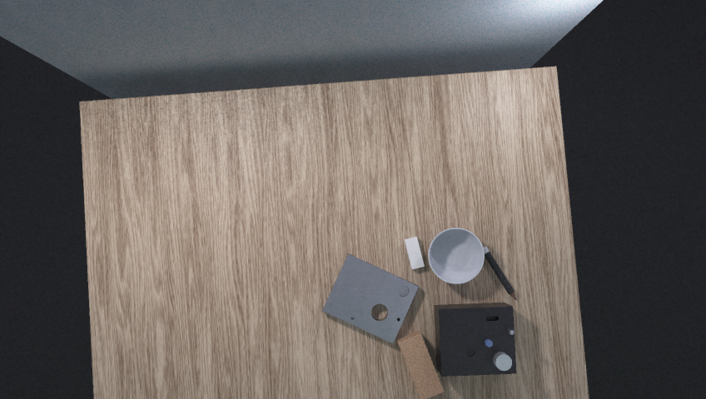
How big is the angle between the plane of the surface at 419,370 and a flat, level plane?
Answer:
~0°
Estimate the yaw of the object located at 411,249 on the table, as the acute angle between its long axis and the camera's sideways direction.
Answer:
~76°
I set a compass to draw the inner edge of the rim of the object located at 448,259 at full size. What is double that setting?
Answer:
~10.7 cm
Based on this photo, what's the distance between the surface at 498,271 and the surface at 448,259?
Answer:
~10.4 cm
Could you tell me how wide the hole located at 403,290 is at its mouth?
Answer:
~2.4 cm
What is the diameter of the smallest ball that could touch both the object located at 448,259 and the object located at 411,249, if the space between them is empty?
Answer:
~1.6 cm
